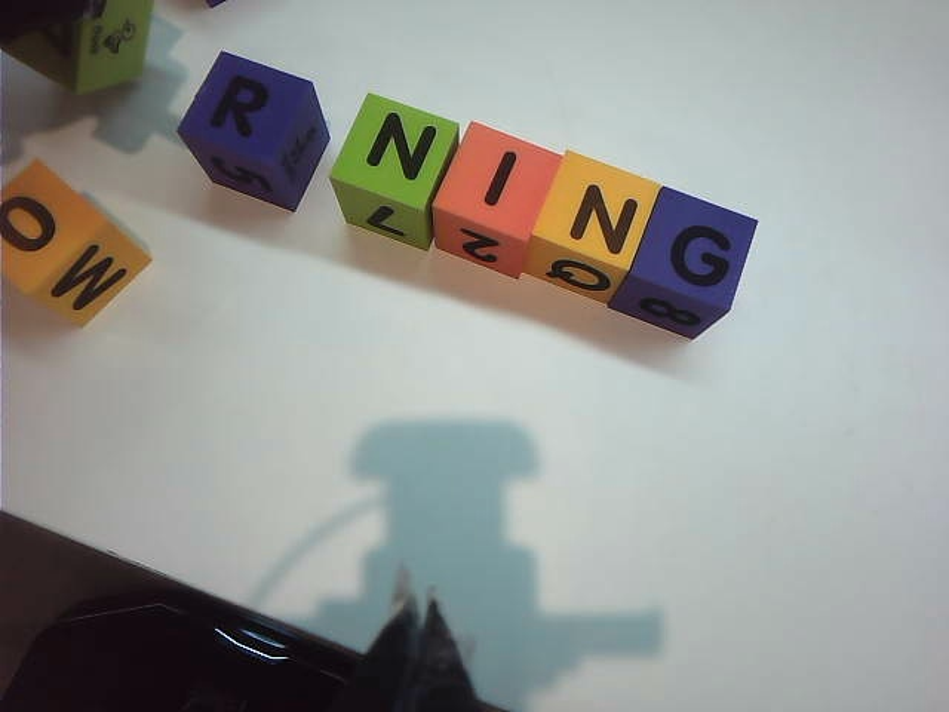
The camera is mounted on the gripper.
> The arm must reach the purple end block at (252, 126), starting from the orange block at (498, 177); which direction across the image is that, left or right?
left
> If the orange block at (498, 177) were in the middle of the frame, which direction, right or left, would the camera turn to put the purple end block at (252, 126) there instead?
left
